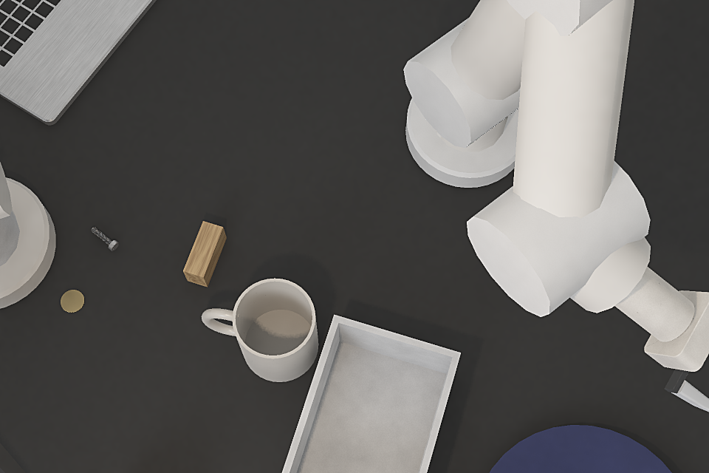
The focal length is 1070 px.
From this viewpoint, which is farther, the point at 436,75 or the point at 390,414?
the point at 390,414

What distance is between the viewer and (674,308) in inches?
36.27

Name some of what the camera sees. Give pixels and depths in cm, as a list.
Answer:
- block (204, 253): 112.1 cm
- bolt (105, 239): 115.3 cm

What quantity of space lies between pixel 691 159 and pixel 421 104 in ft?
1.066

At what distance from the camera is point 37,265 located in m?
1.116

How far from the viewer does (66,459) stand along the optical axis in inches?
42.50

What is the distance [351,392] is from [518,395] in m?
0.171

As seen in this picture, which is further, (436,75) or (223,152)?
(223,152)

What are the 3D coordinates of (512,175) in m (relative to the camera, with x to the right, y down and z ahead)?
(0.174, -0.067, 1.188)

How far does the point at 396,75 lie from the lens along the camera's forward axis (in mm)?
1232

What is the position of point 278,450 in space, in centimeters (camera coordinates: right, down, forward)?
(-7.6, 21.6, 108.3)

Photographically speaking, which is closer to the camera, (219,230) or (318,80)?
(219,230)

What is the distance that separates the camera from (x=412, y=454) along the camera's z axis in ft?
3.539

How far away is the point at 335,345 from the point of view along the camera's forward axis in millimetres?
1092

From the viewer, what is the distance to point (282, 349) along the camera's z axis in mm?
1115

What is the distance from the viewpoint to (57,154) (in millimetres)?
1196

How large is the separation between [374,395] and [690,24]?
576mm

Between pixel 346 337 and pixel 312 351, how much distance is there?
4.4cm
